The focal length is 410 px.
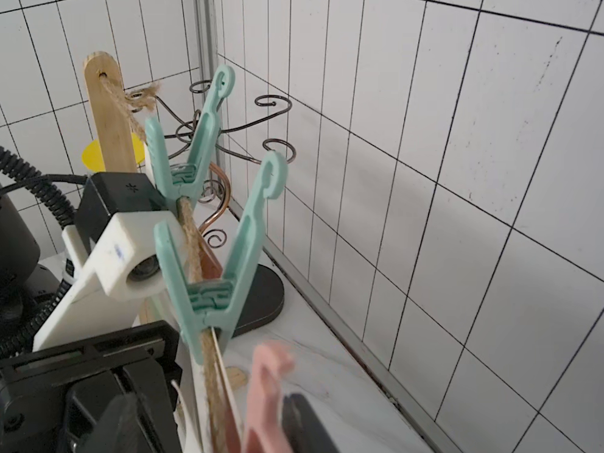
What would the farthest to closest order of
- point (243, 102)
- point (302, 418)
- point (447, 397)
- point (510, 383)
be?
point (243, 102)
point (447, 397)
point (510, 383)
point (302, 418)

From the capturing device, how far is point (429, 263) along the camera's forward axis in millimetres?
519

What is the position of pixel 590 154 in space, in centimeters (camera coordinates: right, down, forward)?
(20.0, -5.1, 34.7)

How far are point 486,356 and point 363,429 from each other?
0.180m

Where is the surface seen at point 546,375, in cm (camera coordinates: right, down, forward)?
(21.3, 12.3, 45.1)

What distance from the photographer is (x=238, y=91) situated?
76.1cm

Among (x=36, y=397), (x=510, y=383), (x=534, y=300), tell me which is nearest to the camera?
(x=36, y=397)

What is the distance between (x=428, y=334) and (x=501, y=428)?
0.106m

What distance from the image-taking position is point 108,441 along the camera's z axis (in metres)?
0.074

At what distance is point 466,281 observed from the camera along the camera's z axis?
1.597 ft

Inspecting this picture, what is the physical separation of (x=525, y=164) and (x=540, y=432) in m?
0.256

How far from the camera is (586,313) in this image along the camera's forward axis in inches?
15.64

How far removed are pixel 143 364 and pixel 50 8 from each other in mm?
641

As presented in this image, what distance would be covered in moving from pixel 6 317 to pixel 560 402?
46.9 cm

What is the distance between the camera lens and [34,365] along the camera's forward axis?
159 millimetres

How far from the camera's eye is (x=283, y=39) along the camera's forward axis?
59.0 centimetres

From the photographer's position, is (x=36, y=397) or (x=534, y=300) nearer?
(x=36, y=397)

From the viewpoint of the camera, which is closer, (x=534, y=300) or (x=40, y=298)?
(x=40, y=298)

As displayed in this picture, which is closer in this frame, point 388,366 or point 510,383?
point 510,383

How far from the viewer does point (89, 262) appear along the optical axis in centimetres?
15.2

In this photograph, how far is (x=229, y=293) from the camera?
136 millimetres

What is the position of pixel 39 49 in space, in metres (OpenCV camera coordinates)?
(-0.437, -0.276, 0.584)

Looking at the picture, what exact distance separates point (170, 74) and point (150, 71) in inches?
1.79
